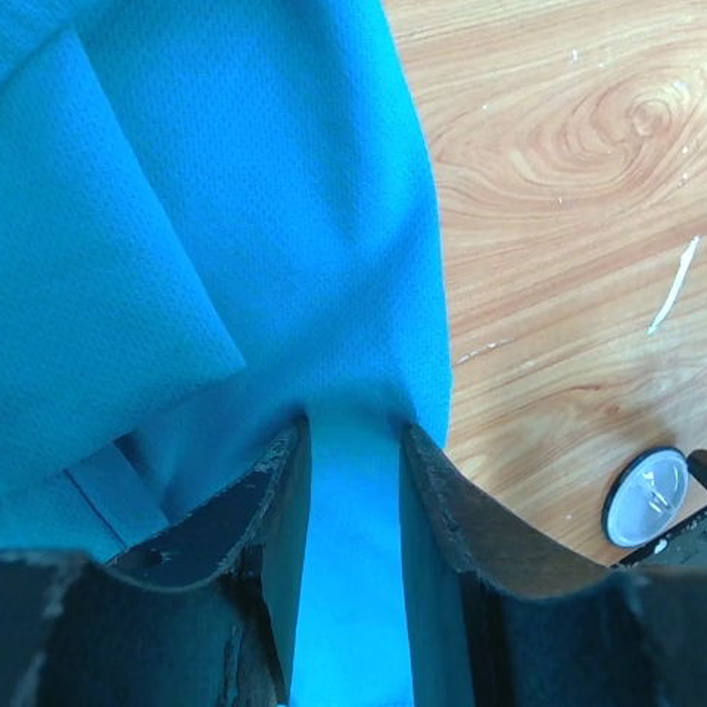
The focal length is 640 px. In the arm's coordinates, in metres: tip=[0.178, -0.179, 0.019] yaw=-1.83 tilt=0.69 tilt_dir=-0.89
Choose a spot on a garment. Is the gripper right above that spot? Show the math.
Garment: at (103, 249)
Spot straight below the gripper: (352, 431)
Gap right in the image ≈ -0.051 m
Gap up in the image ≈ 0.049 m
Image right, in the arm's axes = (cos(yaw), sin(yaw)) = (cos(-1.83), sin(-1.83)) = (-0.256, -0.967)
Image up, in the arm's axes = (-sin(yaw), cos(yaw)) = (0.967, -0.256)
Move = gap right × image right + gap up × image up = -0.051 × (-0.256, -0.967) + 0.049 × (0.967, -0.256) = (0.060, 0.037) m
Goal = tip + move = (0.178, -0.179) + (0.060, 0.037) = (0.238, -0.142) m
Distance to move = √(0.060² + 0.037²) = 0.070 m
Lined up (within 0.02 m)? 0.070 ≥ 0.02, so no
